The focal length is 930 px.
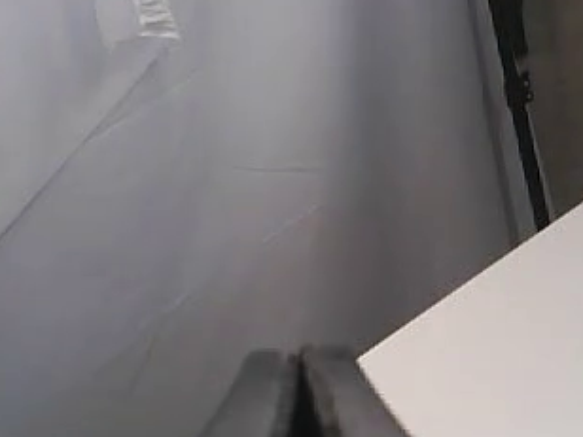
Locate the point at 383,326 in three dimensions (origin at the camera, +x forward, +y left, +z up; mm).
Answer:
(1373, -135, -159)

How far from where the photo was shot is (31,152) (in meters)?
1.006

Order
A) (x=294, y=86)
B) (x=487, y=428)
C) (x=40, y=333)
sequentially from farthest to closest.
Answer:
(x=294, y=86) → (x=40, y=333) → (x=487, y=428)

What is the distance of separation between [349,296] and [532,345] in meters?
0.600

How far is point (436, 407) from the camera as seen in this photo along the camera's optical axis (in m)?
0.701

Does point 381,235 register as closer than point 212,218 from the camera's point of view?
No

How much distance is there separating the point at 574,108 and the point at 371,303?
203.3 centimetres

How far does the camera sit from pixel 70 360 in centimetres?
109.5

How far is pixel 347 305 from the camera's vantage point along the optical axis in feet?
4.349

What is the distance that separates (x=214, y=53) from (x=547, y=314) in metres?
0.554

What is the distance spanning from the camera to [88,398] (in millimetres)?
1117

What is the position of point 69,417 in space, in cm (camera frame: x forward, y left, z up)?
(110.5, 26.2, -23.4)

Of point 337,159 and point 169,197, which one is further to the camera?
point 337,159

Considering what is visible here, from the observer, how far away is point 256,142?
3.919 feet

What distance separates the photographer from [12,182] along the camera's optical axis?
1.001 metres

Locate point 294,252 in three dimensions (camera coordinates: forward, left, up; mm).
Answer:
(1258, -4, -46)

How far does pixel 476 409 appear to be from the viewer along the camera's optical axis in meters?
0.686

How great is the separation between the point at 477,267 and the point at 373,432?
55.55 inches

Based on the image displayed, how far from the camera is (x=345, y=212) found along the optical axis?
129.8cm

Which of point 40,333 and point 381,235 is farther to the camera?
point 381,235

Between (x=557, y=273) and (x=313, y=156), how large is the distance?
49.8 centimetres

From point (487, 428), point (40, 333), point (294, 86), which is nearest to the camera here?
point (487, 428)

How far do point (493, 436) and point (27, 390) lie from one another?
0.606 meters
